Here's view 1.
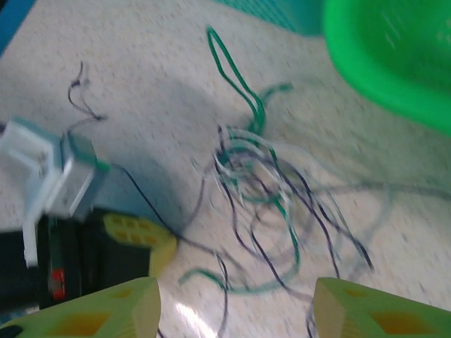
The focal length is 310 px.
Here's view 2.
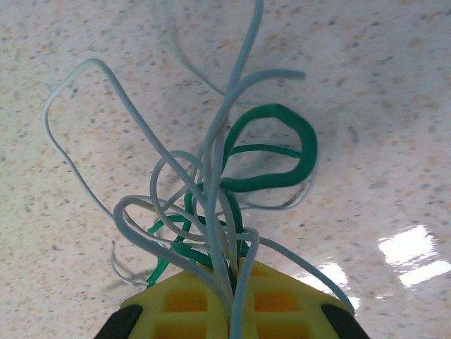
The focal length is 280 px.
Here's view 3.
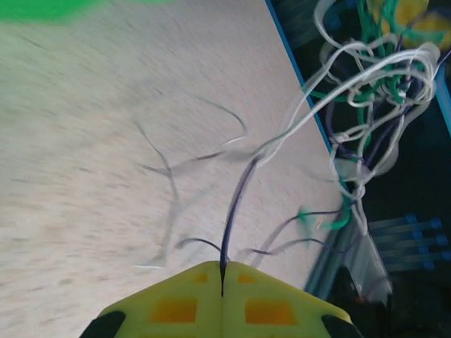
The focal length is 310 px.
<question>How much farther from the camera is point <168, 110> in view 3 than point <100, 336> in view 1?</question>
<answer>238 millimeters</answer>
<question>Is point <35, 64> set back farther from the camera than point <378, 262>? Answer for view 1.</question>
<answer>yep</answer>
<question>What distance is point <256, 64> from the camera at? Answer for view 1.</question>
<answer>283 millimeters</answer>
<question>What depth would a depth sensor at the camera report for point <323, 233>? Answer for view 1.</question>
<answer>228 millimeters</answer>
